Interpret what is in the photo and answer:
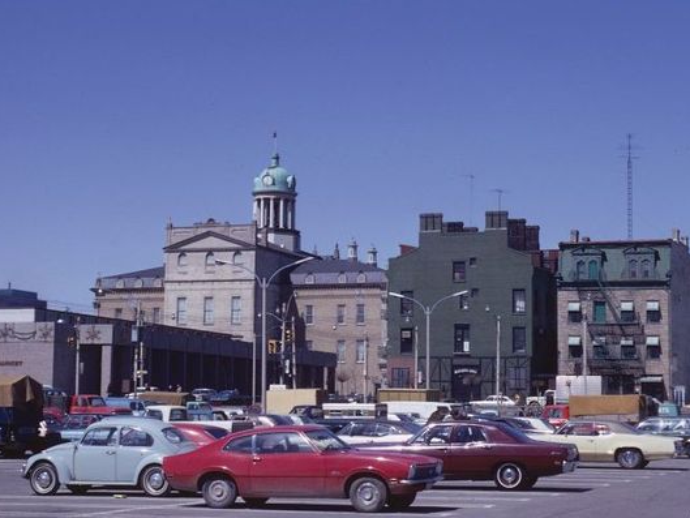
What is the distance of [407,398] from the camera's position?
6994 centimetres

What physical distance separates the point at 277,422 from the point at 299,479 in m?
20.4

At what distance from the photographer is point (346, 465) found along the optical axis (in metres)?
23.4

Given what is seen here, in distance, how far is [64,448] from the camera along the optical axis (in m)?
27.9

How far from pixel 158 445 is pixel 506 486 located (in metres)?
7.66

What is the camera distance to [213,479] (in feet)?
80.3

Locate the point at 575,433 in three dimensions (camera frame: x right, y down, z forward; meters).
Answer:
(6.79, 5.14, 40.88)

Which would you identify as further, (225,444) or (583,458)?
(583,458)

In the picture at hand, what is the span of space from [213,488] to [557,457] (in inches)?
343

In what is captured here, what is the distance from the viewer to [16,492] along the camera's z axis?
29.0 metres

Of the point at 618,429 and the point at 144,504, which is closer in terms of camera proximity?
the point at 144,504

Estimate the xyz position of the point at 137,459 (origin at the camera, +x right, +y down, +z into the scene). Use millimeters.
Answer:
(-4106, 3978, 27434)

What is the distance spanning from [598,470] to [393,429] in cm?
708

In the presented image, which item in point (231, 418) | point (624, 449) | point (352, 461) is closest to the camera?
point (352, 461)

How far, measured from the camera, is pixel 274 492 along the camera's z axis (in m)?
23.9

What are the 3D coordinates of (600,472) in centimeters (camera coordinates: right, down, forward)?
(696, 583, 3785)

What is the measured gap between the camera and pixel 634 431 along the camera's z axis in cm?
4052

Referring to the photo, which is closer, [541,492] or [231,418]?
[541,492]

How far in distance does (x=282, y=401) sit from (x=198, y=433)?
1463 inches

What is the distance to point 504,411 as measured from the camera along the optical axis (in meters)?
69.6

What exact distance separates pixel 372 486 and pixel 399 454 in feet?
3.73

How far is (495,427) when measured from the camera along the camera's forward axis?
3053 centimetres

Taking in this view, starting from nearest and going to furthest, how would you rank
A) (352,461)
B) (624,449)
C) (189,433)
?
(352,461) < (189,433) < (624,449)
